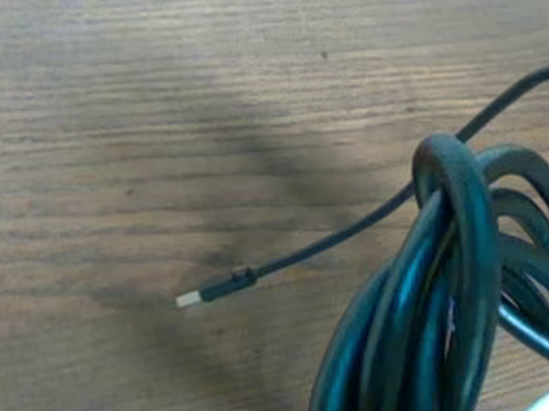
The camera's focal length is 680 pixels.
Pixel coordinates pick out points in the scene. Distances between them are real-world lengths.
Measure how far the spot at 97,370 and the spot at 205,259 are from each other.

approx. 0.066 metres

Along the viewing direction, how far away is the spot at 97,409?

approx. 0.278 metres

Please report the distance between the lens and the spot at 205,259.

approx. 0.314 metres

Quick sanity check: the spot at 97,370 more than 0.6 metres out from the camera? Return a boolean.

false

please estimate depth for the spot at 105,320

approx. 0.295 metres

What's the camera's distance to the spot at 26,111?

approx. 0.338 metres

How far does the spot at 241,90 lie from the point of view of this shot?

approx. 0.362 metres

